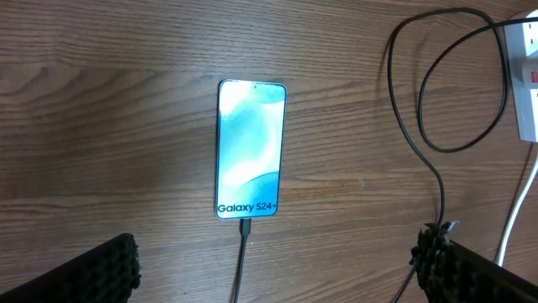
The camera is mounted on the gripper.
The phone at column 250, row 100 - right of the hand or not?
No.
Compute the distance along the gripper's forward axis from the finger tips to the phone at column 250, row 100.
The phone at column 250, row 100: 0.22 metres.
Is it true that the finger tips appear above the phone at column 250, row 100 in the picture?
No.
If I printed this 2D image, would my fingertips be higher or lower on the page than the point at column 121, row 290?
In the 2D image, the fingertips appear higher than the point at column 121, row 290.
